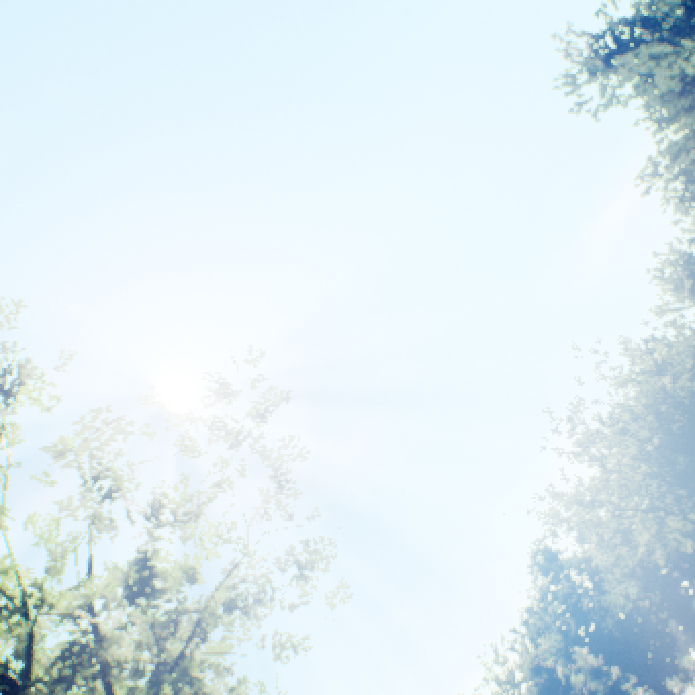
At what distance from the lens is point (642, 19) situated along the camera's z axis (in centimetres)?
3718

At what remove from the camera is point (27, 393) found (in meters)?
19.9

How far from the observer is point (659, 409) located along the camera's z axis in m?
41.2

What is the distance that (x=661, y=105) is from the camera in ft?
128
